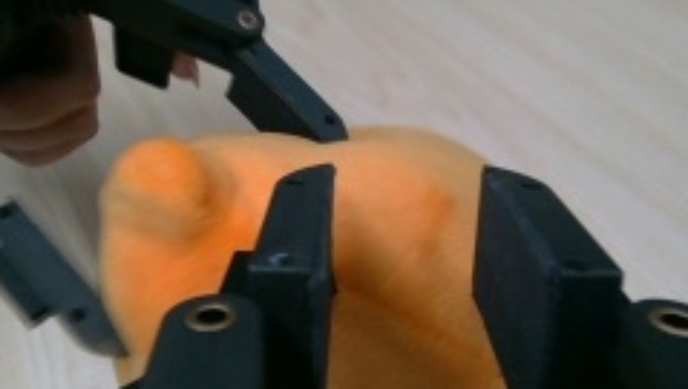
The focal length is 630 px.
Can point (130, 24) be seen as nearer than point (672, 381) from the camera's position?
No

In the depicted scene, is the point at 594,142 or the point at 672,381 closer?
the point at 672,381

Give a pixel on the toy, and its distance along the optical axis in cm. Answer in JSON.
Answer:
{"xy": [404, 243], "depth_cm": 12.2}

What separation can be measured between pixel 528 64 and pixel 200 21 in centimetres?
20.2

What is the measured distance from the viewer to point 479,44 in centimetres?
32.9

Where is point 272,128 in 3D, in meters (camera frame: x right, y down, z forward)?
(-0.020, -0.019, 0.174)

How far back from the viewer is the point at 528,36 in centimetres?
33.0

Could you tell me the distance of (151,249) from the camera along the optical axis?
11.2cm

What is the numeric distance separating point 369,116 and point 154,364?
24.9cm

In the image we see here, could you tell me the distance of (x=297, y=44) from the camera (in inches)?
13.57

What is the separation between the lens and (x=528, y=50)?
32.2cm

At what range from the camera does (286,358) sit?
2.90 inches

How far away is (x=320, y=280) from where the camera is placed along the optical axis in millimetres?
73

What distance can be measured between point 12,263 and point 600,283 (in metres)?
0.11

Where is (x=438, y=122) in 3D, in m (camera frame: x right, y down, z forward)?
(0.045, -0.034, 0.294)

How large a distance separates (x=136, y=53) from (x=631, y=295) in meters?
0.19

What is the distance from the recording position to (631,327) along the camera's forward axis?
66 mm

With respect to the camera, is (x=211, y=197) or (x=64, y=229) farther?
(x=64, y=229)
